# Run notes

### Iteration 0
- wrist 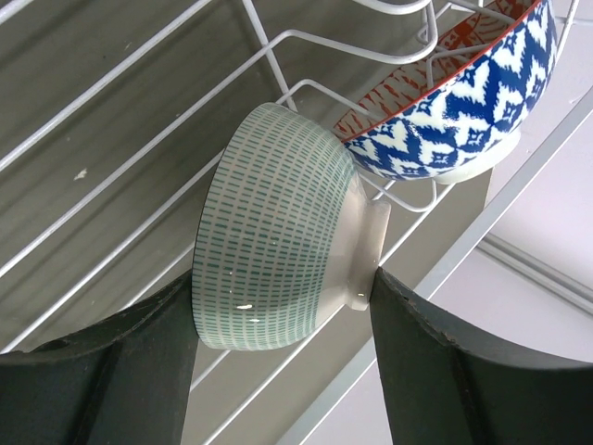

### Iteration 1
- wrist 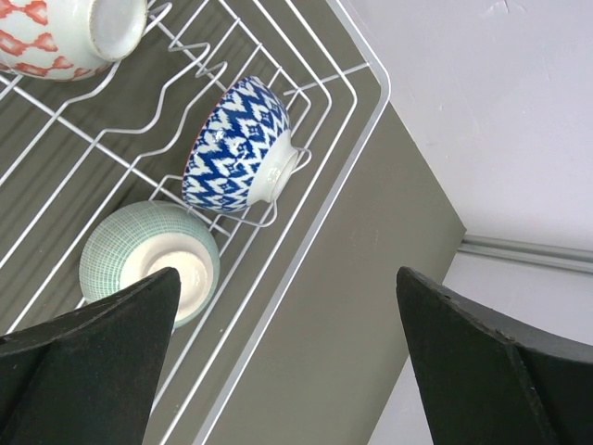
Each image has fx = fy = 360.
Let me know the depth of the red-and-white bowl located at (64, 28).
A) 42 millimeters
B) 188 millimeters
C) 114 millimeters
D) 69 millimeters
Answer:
B)
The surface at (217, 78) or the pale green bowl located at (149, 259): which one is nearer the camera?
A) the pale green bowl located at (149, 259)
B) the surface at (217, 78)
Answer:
A)
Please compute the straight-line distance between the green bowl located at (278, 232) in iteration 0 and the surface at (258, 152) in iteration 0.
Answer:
28 millimeters
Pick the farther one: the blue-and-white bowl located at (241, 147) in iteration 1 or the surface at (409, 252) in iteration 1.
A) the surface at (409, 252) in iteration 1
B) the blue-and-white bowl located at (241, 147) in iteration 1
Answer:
A)
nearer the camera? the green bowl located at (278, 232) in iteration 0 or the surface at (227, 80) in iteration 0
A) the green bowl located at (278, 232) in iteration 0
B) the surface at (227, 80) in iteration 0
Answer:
A)
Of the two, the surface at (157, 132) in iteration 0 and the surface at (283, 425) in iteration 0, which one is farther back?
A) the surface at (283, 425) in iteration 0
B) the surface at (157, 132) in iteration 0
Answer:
A)
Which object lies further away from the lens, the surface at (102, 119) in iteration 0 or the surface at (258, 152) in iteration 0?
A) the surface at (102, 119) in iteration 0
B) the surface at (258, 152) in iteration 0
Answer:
A)
